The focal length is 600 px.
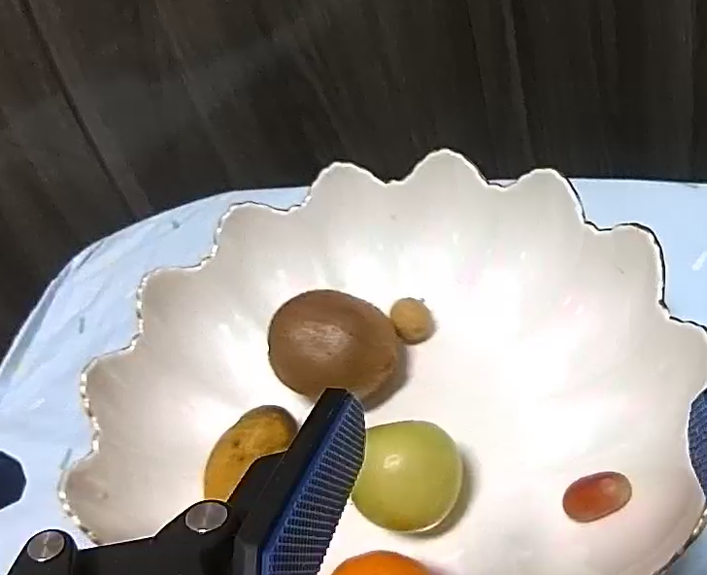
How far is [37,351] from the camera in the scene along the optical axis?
1.378ft

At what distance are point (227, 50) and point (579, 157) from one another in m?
0.365

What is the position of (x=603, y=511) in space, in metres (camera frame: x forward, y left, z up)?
(0.200, -0.089, -0.087)

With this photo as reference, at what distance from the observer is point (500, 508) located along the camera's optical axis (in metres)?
0.237

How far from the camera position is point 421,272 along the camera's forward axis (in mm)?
323

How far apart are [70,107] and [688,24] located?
1.687 feet

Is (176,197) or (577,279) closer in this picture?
(577,279)

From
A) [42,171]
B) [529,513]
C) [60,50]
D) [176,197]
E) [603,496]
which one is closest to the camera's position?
[603,496]

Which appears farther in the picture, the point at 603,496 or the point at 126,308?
the point at 126,308

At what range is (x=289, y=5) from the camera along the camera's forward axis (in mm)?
500

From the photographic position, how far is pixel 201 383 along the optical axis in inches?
12.60

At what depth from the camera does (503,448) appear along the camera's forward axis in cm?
25.6

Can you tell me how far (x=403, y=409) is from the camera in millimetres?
288

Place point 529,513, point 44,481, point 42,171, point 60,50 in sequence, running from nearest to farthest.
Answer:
point 529,513, point 44,481, point 60,50, point 42,171

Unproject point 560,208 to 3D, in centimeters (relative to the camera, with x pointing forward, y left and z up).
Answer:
(26.7, -9.7, 3.7)

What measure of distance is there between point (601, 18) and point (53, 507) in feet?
1.746

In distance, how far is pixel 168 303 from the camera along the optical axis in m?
0.318

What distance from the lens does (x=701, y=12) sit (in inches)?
12.13

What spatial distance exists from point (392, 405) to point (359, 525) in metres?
0.064

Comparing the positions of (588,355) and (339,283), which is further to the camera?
(339,283)

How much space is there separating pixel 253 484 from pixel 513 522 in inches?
6.64

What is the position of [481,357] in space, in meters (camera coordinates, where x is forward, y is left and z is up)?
(0.292, -0.063, -0.035)
